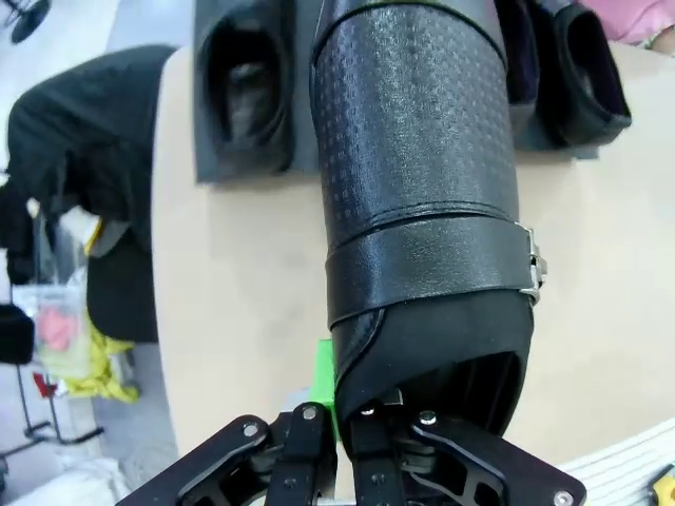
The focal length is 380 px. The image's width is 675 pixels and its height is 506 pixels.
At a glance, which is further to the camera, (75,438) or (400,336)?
(75,438)

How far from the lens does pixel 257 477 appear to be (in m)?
0.10

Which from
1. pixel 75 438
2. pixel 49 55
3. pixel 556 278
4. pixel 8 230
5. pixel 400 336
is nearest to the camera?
pixel 400 336

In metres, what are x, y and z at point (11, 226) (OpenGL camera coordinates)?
(-1.257, 0.126, -1.073)

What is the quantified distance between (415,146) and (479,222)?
0.094 ft

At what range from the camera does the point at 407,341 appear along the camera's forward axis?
0.322 feet

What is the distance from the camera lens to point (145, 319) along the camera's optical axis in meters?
0.91

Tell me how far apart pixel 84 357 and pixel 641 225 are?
1.56m

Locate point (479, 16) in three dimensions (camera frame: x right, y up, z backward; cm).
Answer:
(4.8, 8.3, -10.7)

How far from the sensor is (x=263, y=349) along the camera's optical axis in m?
0.41

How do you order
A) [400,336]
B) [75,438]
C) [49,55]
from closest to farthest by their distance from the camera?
[400,336] < [75,438] < [49,55]

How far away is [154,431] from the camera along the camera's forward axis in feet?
4.15

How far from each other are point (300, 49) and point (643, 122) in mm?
500

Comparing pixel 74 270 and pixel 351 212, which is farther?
pixel 74 270

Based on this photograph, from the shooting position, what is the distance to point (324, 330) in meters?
0.41

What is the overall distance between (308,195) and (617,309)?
414 millimetres

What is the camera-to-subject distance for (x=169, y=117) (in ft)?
1.40

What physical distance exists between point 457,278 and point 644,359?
50.4 cm

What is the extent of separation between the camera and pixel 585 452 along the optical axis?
38.5 cm

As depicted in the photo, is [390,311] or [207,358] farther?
[207,358]

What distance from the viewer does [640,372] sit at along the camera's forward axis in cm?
39.1

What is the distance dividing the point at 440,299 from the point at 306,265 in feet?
1.05

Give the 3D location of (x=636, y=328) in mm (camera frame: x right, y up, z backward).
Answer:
(394, -92, -396)
